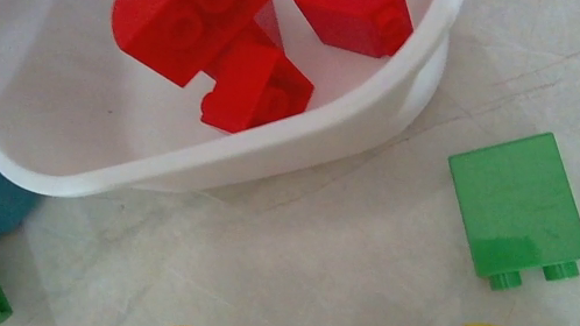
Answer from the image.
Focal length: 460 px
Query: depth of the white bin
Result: Approximately 120 millimeters
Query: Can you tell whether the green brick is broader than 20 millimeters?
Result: Yes
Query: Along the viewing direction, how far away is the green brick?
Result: Approximately 135 millimeters
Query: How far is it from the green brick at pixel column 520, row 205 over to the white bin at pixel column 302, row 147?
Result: Approximately 68 millimeters
